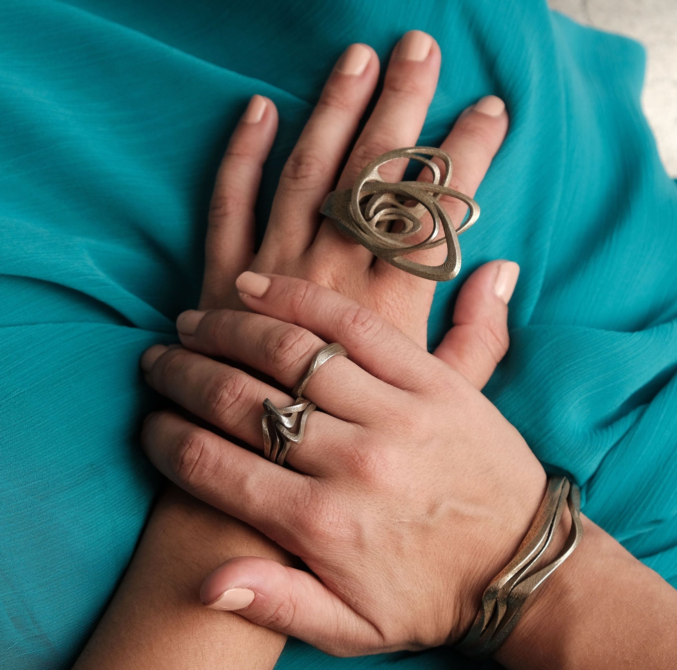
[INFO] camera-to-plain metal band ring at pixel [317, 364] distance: 285 millimeters.
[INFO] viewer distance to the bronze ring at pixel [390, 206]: 302 millimeters.
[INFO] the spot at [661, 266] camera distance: 345 millimeters.
